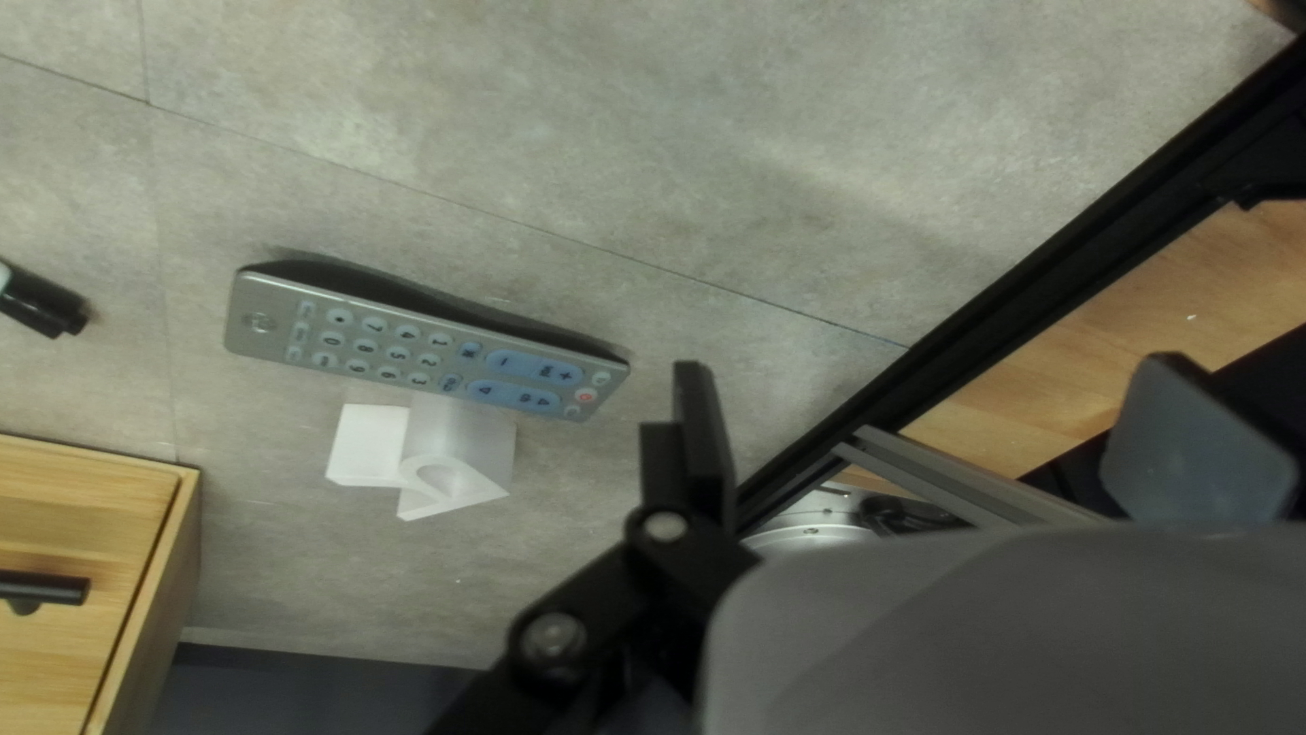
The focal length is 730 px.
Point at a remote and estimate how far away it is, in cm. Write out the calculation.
Position in the image: (328, 317)
Endpoints: (231, 297), (625, 376)
Size in the image = sqrt((625 - 231)^2 + (376 - 297)^2) = 402 px
True size: about 14.9 cm
Distance = focal length * true size / size in the image = 730 * 14.9 / 402 = 27.1 cm
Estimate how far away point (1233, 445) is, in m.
0.124
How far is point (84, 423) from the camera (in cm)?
36.8
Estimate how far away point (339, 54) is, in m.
0.211
